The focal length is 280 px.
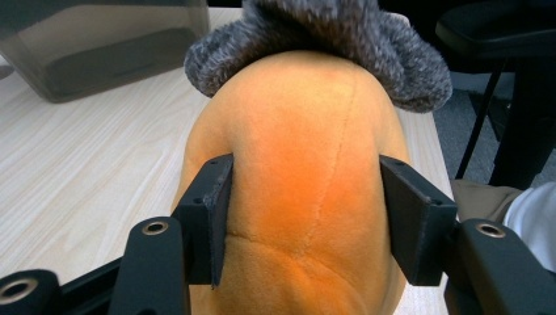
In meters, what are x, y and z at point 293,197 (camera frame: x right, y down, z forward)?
(0.005, 0.012, 0.082)

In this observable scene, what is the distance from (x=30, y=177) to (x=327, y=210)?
0.864 feet

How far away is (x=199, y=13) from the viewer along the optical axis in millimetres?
319

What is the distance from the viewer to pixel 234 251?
0.081 meters

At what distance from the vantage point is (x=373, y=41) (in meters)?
0.123

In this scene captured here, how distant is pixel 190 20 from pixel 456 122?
1209 millimetres

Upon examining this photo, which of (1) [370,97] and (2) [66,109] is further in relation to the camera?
(2) [66,109]

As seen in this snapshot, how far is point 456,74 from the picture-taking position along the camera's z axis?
1.250m

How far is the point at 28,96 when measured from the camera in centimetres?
31.5

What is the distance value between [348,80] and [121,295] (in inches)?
3.59

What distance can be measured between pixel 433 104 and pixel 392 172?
0.362ft

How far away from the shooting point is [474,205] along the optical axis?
1.033 feet

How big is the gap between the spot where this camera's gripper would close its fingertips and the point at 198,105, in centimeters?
20.7

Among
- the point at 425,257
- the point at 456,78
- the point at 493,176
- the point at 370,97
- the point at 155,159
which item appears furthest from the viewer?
the point at 456,78

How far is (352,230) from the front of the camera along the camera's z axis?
3.14 inches

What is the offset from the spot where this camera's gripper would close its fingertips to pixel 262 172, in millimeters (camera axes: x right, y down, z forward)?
(-15, -2, -27)

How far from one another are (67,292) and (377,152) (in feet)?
0.293

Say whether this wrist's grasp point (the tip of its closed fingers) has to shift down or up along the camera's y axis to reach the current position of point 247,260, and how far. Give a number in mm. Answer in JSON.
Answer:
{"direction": "down", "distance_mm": 22}

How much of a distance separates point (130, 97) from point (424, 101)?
283 millimetres

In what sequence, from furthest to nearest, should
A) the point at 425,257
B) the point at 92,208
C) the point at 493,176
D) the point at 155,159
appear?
the point at 493,176, the point at 155,159, the point at 92,208, the point at 425,257

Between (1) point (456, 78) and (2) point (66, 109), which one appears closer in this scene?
(2) point (66, 109)

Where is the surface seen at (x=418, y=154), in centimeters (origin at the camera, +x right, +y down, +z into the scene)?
(11.6, -0.2, 23.0)

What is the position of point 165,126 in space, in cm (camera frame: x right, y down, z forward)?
(-10.5, -2.9, 26.8)

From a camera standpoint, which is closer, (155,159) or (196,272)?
(196,272)

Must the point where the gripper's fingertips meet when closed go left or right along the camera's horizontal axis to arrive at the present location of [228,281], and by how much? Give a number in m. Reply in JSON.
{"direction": "left", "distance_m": 0.024}

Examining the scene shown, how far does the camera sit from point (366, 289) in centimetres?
7.9

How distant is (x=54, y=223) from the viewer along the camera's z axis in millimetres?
199
